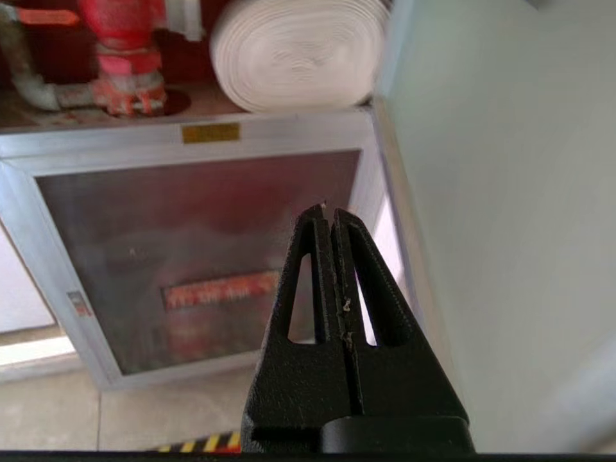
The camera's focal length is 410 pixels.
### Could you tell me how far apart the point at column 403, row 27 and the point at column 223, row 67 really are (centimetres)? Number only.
27.1

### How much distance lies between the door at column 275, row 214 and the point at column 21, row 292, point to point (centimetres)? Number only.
79.1

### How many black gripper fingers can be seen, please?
Two.

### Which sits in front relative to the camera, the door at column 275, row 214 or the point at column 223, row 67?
point at column 223, row 67

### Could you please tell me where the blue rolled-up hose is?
The rolled-up hose is white rather than blue, and it is at the top of the picture, to the right of the red fitting.

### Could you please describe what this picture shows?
A black two-fingered gripper points toward an open fire hose cabinet with a rolled white hose and red pipe fitting inside, and a metal-framed glass panel below it.

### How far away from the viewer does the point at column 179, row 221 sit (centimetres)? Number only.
77.0

